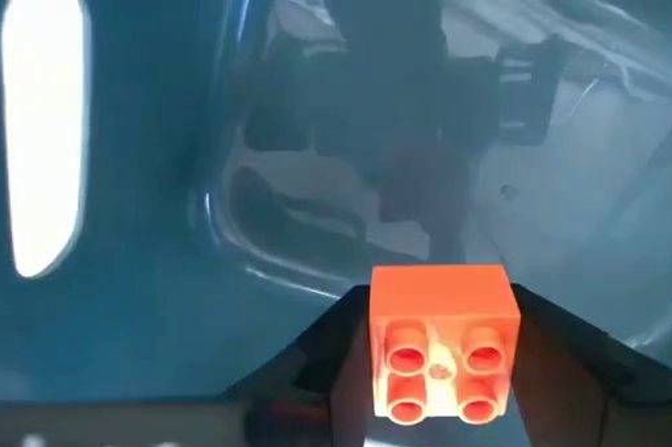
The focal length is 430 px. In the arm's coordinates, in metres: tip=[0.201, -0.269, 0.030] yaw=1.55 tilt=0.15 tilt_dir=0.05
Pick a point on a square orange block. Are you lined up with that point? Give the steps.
Square orange block: at (442, 343)
Where the gripper would land: (431, 308)
Gap right in the picture ≈ 0.001 m
Gap up in the picture ≈ 0.006 m (measured in the arm's xy plane; from this camera angle, the point appears below the landing spot)
Picture right, in the arm's axes = (cos(yaw), sin(yaw)) = (cos(1.55), sin(1.55)) = (0.021, 1.000)
Picture up, in the arm's axes = (-sin(yaw), cos(yaw)) = (-1.000, 0.021)
Move = gap right × picture right + gap up × picture up = 0.001 × (0.021, 1.000) + 0.006 × (-1.000, 0.021) = (-0.006, 0.001) m
Goal = tip + move = (0.201, -0.269) + (-0.006, 0.001) = (0.195, -0.268) m
Length of the move = √((-0.006)² + 0.001²) = 0.006 m
Lined up (within 0.02 m)? 0.006 < 0.02, so yes
